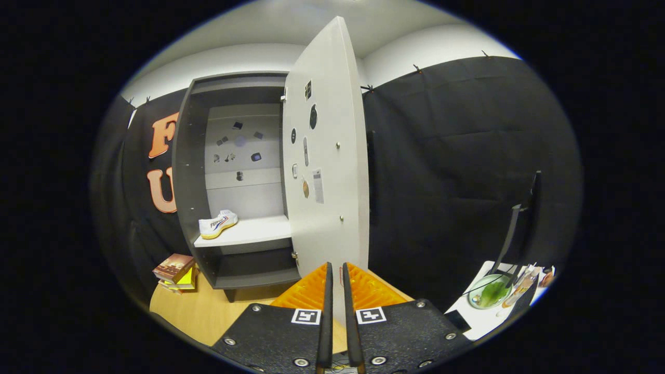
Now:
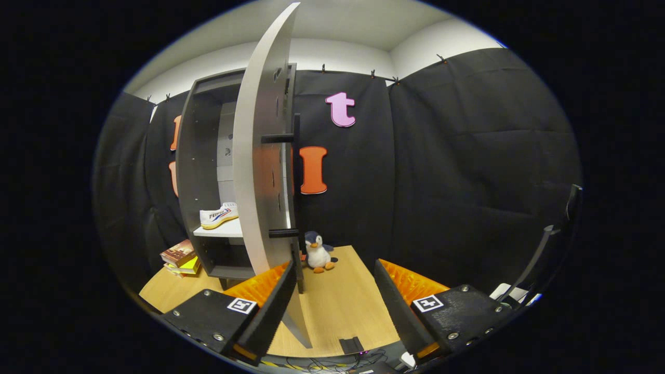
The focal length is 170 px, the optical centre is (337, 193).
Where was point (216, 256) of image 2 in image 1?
[216, 268]
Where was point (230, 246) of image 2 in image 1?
[223, 256]
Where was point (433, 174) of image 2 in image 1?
[406, 174]
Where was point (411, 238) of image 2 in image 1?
[391, 233]
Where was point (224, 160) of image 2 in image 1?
[213, 167]
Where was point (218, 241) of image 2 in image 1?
[214, 251]
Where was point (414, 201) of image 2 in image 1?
[390, 199]
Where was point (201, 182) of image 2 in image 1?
[194, 189]
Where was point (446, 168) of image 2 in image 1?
[418, 167]
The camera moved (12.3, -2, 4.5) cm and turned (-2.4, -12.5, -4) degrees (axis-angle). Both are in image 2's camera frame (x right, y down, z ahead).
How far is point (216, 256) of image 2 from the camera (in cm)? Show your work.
In image 1: (216, 268)
Lens distortion: too large to triangulate
Depth ≈ 50.6 cm
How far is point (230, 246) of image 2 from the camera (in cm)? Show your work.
In image 1: (223, 256)
Lens distortion: too large to triangulate
Depth ≈ 62.9 cm
